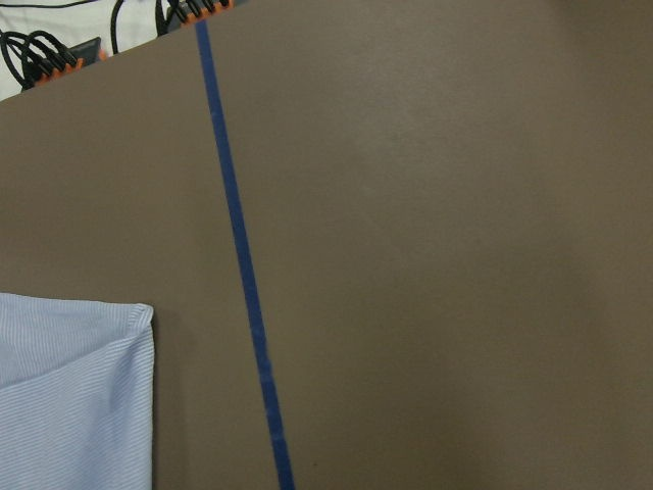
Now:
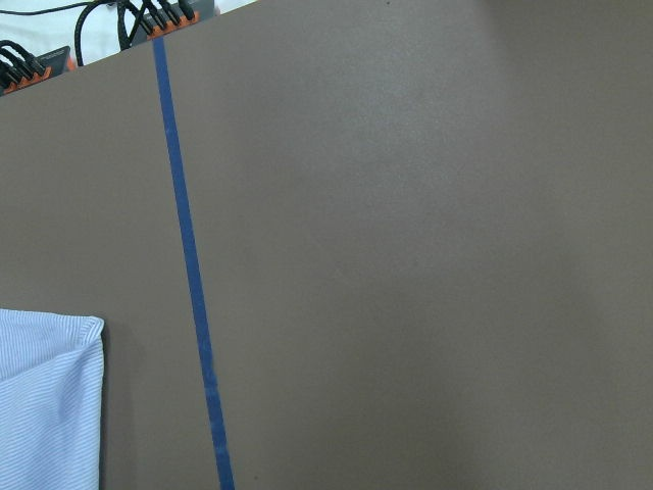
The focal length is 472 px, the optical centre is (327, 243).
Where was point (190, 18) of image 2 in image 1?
[225, 5]
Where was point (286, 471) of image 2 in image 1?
[348, 457]
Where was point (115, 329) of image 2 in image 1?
[164, 317]
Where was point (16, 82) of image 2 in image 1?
[48, 73]
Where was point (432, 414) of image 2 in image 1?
[500, 396]
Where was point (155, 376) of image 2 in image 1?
[207, 362]
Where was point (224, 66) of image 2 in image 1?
[269, 48]
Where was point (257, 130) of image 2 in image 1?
[305, 111]
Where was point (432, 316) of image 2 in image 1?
[496, 296]
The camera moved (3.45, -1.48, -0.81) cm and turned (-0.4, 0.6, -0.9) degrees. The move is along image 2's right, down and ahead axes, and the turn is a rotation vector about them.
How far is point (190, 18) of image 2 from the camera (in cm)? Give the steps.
In image 1: (225, 5)
Lens distortion: small
With the camera's turn undone = (225, 5) rotated by (0.4, -0.6, 0.9) degrees = (223, -1)
Shift in x = 223 - 190 = 33 px
Pixels from centre = 223 - 327 = -104 px
Depth = (focal length × move right - pixels from centre × move ahead) / shift = (472 × 3.45 - (-104) × (-0.81)) / 33 = (1628.4 - 84.24) / 33 = 1544.16 / 33 = 46.8 cm
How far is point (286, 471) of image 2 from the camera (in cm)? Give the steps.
In image 1: (348, 457)
Lens distortion: small
With the camera's turn undone = (348, 457) rotated by (0.4, -0.6, 0.9) degrees = (340, 453)
Shift in x = 340 - 286 = 54 px
Pixels from centre = 340 - 327 = 13 px
Depth = (focal length × move right - pixels from centre × move ahead) / shift = (472 × 3.45 - 13 × (-0.81)) / 54 = (1628.4 - (-10.53)) / 54 = 1638.93 / 54 = 30.4 cm
